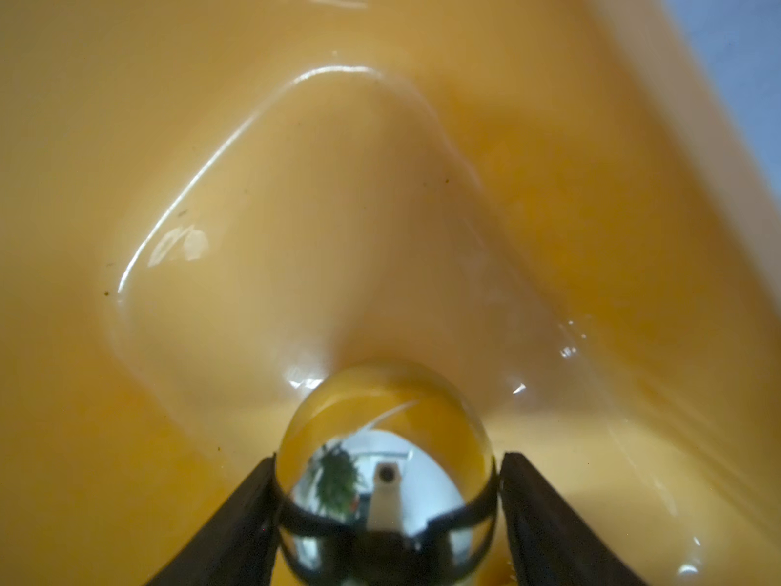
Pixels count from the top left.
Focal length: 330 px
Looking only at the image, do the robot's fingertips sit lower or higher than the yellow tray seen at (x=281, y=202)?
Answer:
The robot's fingertips are lower in the image.
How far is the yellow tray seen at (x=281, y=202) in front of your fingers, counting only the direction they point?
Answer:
About 0.04 m along the axis.
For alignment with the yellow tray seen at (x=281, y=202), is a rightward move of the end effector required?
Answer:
No.
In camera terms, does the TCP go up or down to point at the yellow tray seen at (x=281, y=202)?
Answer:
Move up in the image.
